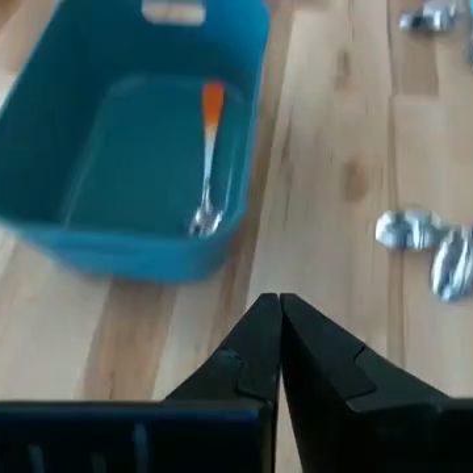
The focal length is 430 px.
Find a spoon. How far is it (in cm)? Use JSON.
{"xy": [208, 216], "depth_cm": 29.3}
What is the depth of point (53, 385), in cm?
24.2
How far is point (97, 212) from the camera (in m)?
0.295
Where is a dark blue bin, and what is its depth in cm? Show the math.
Location: (86, 178)
Opposite edges: (0, 115), (251, 146)
Size in the image = sqrt((251 - 0)**2 + (146 - 115)**2) = 253 px
Actual size ~ 16.5 cm
Depth = focal length * actual size / size in the image = 430 * 16.5 / 253 = 28.0 cm
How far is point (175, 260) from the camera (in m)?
0.223
